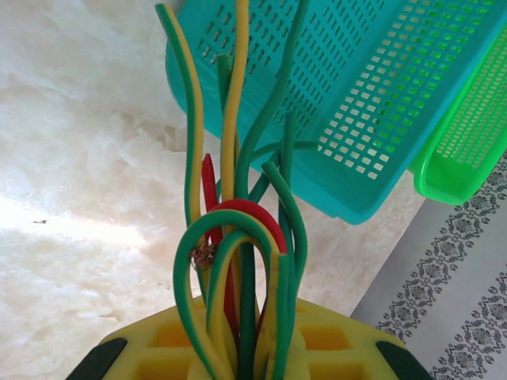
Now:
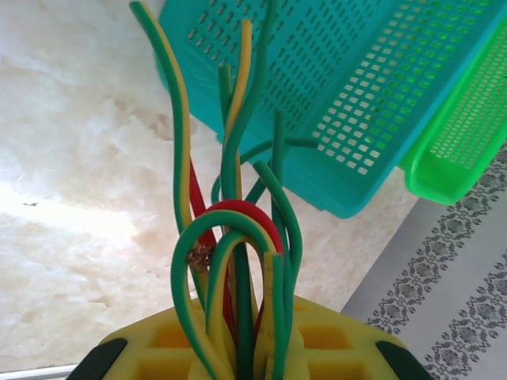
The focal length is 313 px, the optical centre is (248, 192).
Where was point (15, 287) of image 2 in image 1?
[26, 306]
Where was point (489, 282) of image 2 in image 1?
[502, 281]
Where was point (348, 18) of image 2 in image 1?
[352, 22]
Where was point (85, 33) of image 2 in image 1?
[92, 48]
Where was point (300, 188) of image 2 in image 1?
[312, 196]
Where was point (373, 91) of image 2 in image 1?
[379, 94]
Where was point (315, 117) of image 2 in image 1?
[322, 122]
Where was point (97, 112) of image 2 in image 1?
[104, 126]
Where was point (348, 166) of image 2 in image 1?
[357, 171]
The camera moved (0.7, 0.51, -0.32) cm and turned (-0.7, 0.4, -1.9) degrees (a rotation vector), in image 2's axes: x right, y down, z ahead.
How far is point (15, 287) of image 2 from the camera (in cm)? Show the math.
In image 1: (26, 306)
Lens distortion: small
With the camera's turn undone = (26, 306) rotated by (0.7, -0.4, 1.9) degrees = (20, 295)
Shift in y = 295 - 287 = 8 px, too small to triangulate
Depth ≈ 25.8 cm
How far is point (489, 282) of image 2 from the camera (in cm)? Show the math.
In image 1: (502, 281)
Lens distortion: small
With the camera's turn undone = (502, 281) rotated by (0.7, -0.4, 1.9) degrees = (495, 285)
Shift in x = 495 - 489 = 6 px, too small to triangulate
Depth ≈ 62.1 cm
